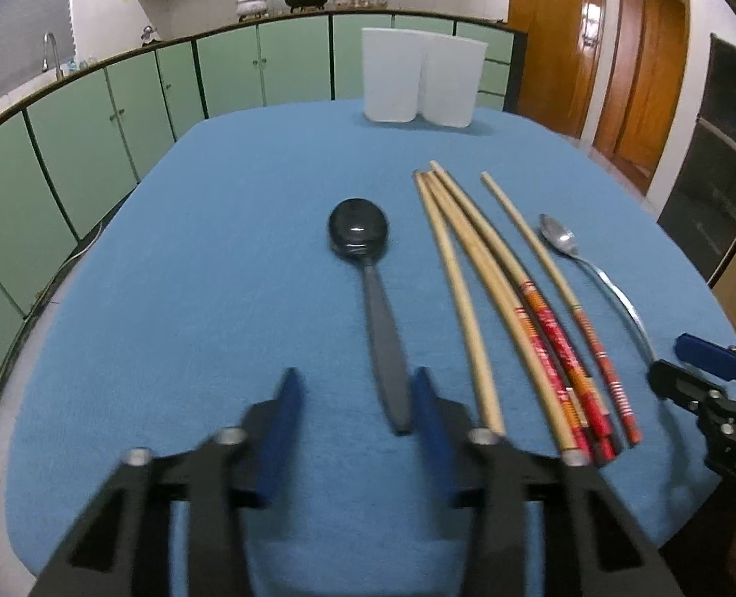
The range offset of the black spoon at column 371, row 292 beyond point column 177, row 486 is 94 mm.
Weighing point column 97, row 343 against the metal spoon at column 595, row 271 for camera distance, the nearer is point column 97, row 343.
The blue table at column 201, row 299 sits 159 mm from the camera.
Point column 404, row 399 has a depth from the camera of 121 mm.
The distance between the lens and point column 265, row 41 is 1432 mm.
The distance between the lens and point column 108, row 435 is 102 mm.
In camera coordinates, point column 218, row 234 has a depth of 197 mm.
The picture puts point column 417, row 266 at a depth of 178 mm.
